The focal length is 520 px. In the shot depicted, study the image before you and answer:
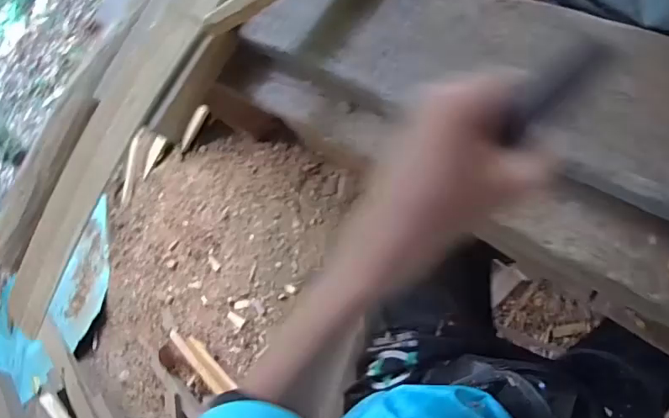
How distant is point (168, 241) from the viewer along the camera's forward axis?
1469 millimetres

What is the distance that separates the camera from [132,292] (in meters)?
1.477

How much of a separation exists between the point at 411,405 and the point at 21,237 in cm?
43.7

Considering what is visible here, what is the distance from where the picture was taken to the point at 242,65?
47.8cm

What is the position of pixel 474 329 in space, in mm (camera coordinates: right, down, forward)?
(141, 125, 510)

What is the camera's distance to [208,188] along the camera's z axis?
4.784ft

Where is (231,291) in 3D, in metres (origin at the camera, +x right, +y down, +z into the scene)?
(-0.271, 0.214, 1.325)

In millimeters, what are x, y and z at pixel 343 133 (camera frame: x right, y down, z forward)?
(7, -63, 428)

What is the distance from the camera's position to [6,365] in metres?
2.072

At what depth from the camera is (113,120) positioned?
1.494ft

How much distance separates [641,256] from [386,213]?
8.45 inches

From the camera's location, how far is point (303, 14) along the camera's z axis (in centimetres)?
43.6

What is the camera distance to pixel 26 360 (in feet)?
6.119

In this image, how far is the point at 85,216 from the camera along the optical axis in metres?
0.446
